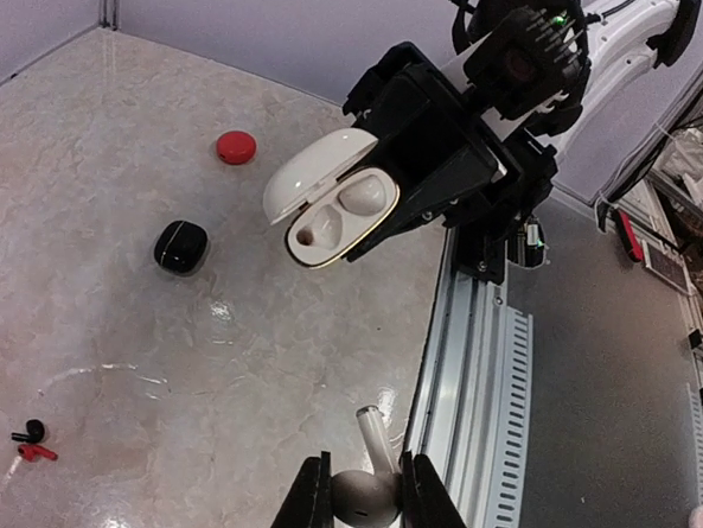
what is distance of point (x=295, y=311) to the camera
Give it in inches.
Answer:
Depth: 15.3 inches.
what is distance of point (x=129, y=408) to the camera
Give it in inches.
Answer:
Depth: 11.4 inches.
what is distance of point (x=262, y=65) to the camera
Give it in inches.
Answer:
Depth: 26.9 inches.
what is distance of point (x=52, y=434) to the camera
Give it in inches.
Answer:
Depth: 9.9 inches.
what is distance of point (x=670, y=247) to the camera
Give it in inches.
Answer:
Depth: 28.7 inches.
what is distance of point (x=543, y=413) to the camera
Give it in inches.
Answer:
Depth: 15.5 inches.
